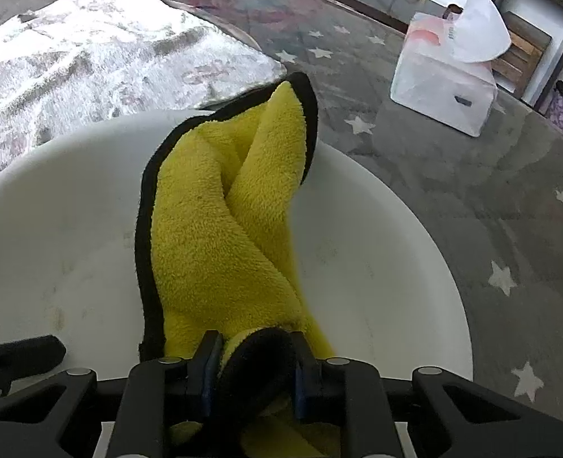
Query: Let me check the distance from pixel 79,103 to pixel 107,72. (in inches) Round it. Digits only.
Result: 2
Query: What distance separates pixel 127,80 from the camera? (in inches) Round it. Digits only.
Result: 12
Query: What's the z-distance of pixel 516,204 from the camera? (in inches) Round it. Digits only.
Result: 12
Query: Estimate how far from the lens pixel 129,87 is. (in inches) Round it. Digits only.
Result: 12
Query: Pixel 129,87 is how far from pixel 303,1? (in inches) Round it. Digits only.
Result: 11
